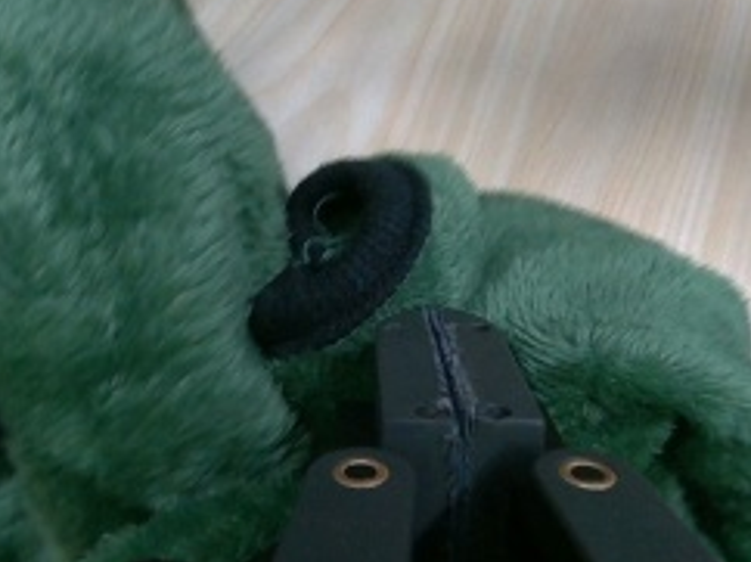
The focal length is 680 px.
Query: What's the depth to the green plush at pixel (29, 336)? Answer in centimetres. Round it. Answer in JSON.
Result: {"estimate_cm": 9}
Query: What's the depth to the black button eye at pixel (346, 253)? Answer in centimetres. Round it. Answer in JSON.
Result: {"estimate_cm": 10}
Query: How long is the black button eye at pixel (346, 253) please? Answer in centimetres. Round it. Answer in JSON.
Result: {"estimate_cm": 3}
